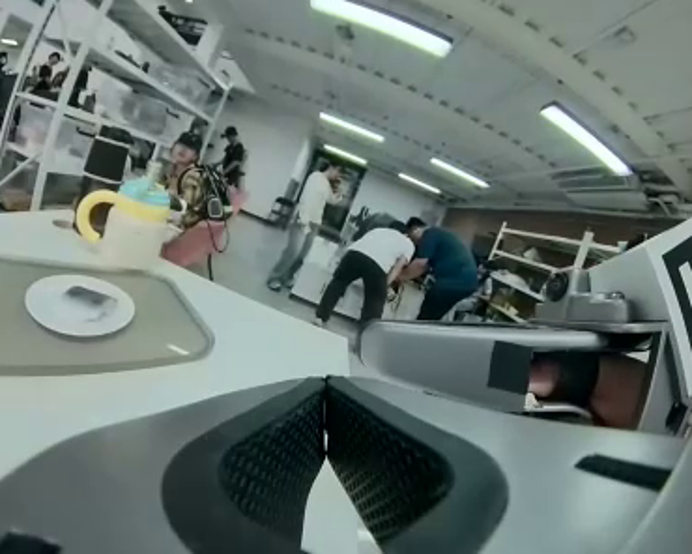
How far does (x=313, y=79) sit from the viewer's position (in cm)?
374.2

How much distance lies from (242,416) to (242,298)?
0.543 metres

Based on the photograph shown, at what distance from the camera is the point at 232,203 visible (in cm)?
195.6

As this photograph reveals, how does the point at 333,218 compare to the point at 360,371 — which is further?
the point at 333,218

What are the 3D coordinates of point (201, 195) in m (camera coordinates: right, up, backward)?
(-0.965, 0.526, -1.682)

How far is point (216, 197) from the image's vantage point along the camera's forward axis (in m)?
1.747

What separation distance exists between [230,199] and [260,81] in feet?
12.725

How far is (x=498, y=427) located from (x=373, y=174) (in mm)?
5393

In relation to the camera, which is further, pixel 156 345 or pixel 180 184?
pixel 180 184

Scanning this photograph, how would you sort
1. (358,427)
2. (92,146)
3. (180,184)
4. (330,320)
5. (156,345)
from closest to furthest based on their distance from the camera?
(358,427), (156,345), (92,146), (180,184), (330,320)

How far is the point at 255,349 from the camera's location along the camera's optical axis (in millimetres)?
447

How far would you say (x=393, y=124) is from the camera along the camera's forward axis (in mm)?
4457

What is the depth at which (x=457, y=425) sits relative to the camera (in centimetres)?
7.8

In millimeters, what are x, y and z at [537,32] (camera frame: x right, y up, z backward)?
(1470, 1728, -1409)

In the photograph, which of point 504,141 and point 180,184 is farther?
point 504,141

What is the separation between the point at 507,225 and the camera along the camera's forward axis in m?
5.002

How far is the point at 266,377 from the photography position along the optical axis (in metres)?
0.395

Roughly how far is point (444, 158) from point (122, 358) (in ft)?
17.574

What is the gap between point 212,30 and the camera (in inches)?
94.52

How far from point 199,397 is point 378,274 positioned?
1.786m

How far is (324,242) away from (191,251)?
129.0 cm

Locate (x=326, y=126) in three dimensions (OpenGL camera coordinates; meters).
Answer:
(-0.342, 2.780, -4.746)

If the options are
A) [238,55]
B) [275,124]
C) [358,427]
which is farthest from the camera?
[275,124]
